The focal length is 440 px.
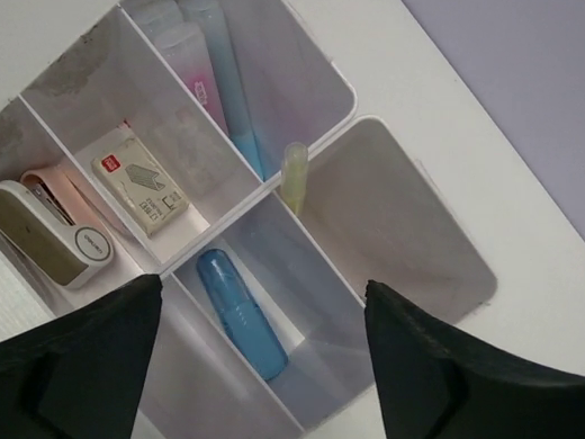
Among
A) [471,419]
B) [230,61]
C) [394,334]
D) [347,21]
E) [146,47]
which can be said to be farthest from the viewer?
[347,21]

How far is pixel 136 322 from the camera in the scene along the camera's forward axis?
0.412ft

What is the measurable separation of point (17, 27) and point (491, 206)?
364 millimetres

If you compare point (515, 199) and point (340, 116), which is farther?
point (515, 199)

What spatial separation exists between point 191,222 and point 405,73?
0.705 feet

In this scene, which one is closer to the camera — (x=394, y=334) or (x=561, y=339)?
(x=394, y=334)

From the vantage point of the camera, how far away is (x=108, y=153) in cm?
25.3

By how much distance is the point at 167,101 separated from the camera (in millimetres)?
196

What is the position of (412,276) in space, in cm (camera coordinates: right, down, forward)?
(6.2, 3.0, 23.1)

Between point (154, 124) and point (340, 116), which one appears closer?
point (340, 116)

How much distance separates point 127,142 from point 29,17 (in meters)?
0.107

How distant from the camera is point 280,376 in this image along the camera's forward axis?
0.844ft

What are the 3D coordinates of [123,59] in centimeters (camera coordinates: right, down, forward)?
(-7.5, -7.1, 19.7)

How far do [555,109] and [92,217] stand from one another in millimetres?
339

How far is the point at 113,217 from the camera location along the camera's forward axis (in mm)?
247

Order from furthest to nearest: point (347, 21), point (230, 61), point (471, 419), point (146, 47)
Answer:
point (347, 21), point (230, 61), point (146, 47), point (471, 419)

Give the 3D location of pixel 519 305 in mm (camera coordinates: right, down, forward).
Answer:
(183, 69, 357)

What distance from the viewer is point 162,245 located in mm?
267

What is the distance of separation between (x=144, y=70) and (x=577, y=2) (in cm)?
27.6

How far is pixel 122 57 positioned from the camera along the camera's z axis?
19.7 centimetres

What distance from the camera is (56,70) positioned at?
18.3 centimetres

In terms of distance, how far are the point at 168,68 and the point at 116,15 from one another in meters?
0.030

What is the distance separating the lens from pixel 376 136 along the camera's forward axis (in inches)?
7.29
